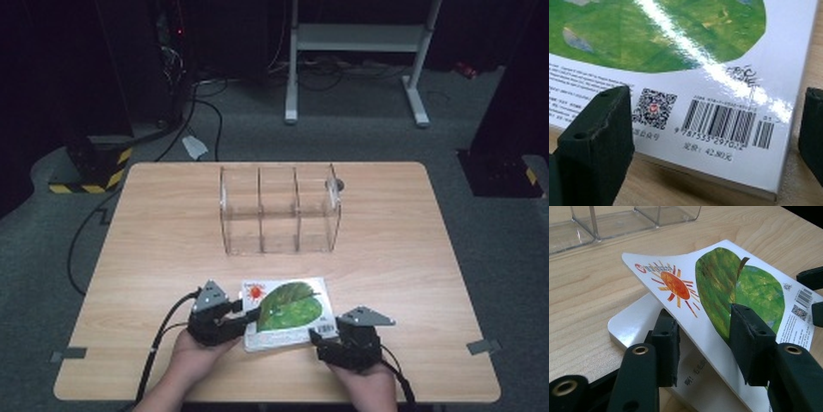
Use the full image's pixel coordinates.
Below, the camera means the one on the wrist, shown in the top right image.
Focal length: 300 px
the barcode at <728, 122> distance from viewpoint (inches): 4
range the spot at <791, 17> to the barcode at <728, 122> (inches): 2
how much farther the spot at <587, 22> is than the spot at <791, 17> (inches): 1
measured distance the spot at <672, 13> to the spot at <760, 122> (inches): 2
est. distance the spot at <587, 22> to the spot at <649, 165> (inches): 3
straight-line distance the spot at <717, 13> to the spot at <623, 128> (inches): 2
